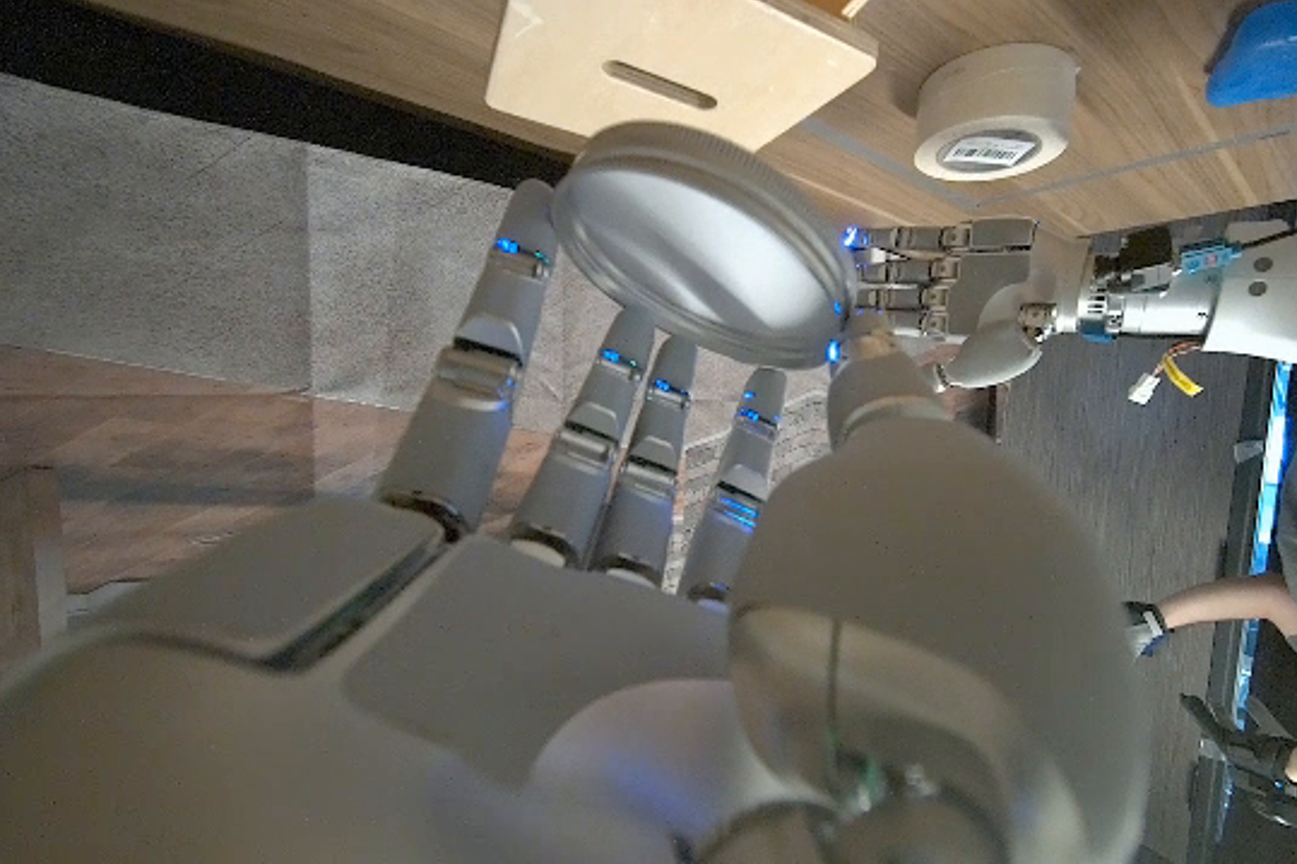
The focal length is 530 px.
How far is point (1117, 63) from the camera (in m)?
0.408
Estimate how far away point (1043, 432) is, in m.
1.762
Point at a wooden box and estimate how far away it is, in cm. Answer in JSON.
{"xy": [674, 56], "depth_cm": 23.6}
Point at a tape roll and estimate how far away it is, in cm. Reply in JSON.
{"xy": [999, 107], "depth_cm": 39.4}
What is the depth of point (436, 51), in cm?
43.0
